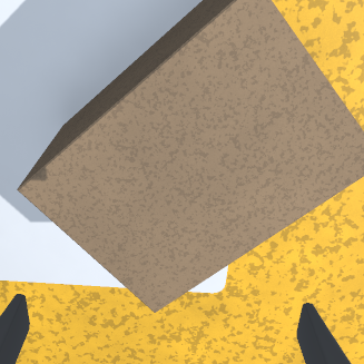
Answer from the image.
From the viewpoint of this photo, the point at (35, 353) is 39 cm away.
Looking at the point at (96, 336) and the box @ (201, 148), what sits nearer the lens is the box @ (201, 148).
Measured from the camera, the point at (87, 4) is 26 cm away.
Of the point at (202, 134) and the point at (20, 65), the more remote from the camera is the point at (20, 65).
